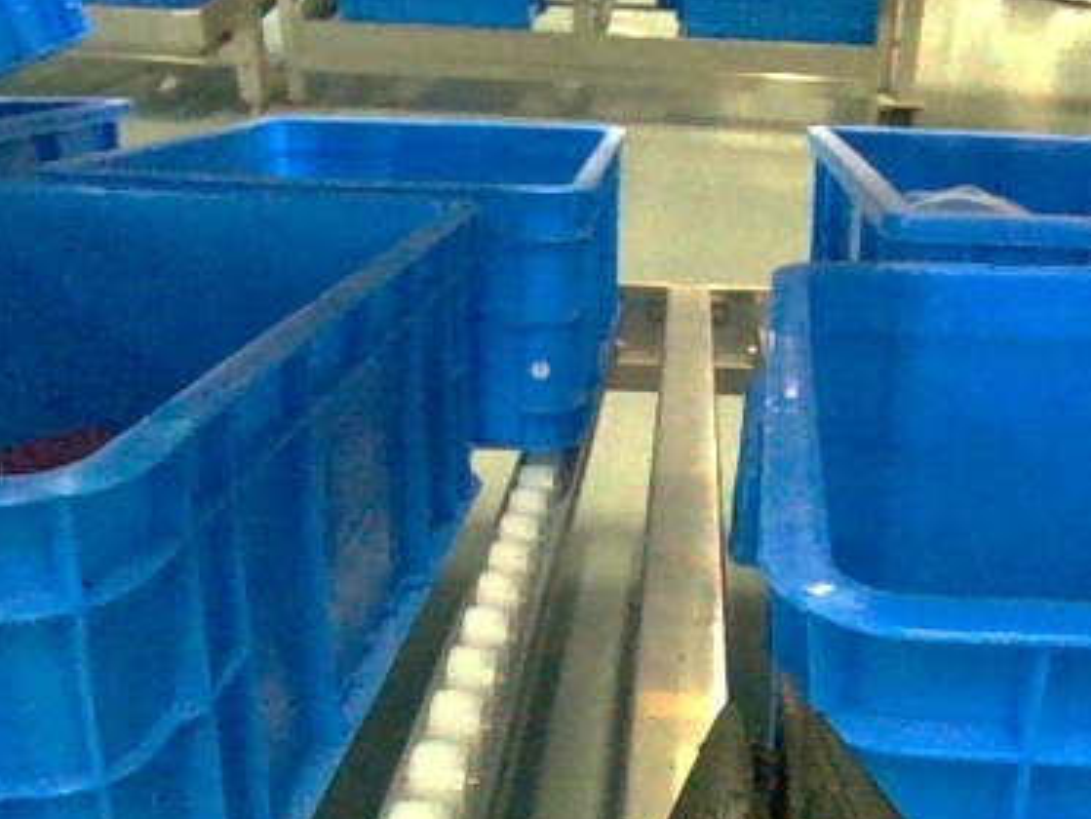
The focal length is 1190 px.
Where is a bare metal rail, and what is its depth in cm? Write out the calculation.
Location: (674, 609)
Edge pixels: (642, 606), (723, 614)
Size in the image = sqrt((723 - 642)^2 + (614 - 606)^2) = 81 px
True size: about 3.9 cm
Depth = focal length * true size / size in the image = 1190 * 3.9 / 81 = 57.3 cm
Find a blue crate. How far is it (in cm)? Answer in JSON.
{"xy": [62, 609], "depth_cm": 24.9}
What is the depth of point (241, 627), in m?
0.322
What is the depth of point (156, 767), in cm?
29.6
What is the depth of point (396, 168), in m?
0.995
